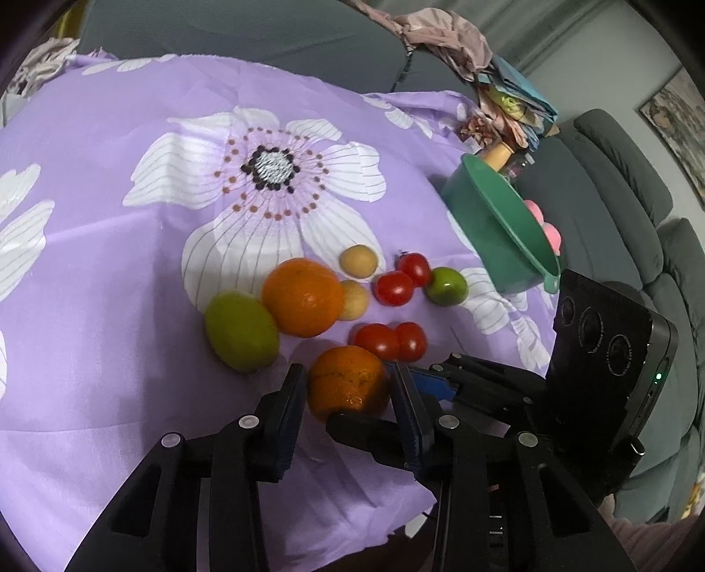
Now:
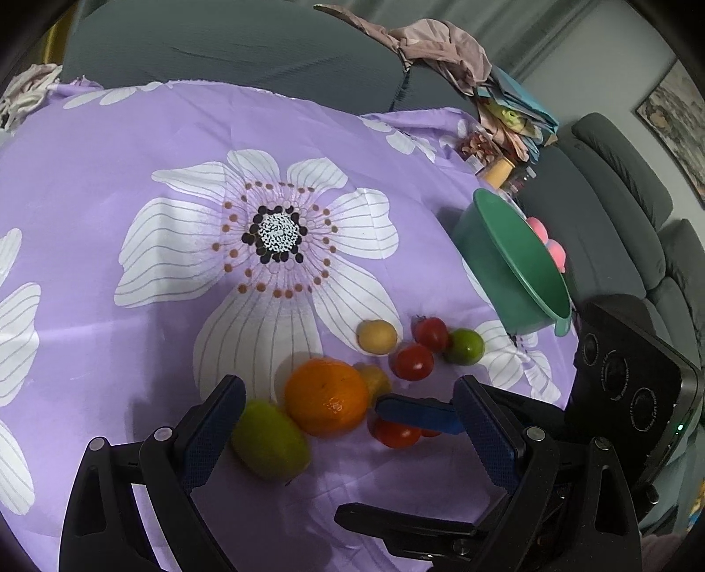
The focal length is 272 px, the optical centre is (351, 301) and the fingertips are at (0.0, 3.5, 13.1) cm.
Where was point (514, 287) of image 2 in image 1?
[500, 241]
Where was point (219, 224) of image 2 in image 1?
[222, 156]
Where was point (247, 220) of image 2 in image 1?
[247, 155]
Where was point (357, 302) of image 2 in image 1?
[342, 233]
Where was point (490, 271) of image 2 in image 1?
[476, 225]
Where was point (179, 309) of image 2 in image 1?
[179, 212]
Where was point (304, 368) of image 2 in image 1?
[283, 268]
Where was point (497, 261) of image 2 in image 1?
[483, 213]
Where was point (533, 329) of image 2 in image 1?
[522, 288]
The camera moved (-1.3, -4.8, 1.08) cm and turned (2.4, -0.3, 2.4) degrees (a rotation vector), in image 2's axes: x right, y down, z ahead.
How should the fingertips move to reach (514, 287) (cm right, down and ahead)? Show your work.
In image 1: (500, 241)
Lens distortion: too large to triangulate
Depth by eye ≈ 23.9 cm
Right of the camera ≈ 16.5 cm
Down from the camera ≈ -1.4 cm
Offset = (right, down, depth) − fingertips = (16.5, -1.4, 23.9) − (0.0, 3.5, 13.1) = (16.5, -4.9, 10.8) cm
Would the fingertips close on that exact spot? no
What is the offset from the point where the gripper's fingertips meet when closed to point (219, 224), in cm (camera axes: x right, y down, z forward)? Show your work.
In image 1: (222, 156)
Lens distortion: too large to triangulate
Depth by eye ≈ 16.5 cm
Right of the camera ≈ -9.0 cm
Down from the camera ≈ -5.3 cm
Offset = (right, down, depth) − fingertips = (-9.0, -5.3, 16.5) − (0.0, 3.5, 13.1) = (-9.0, -8.8, 3.4) cm
Would the fingertips close on that exact spot? no
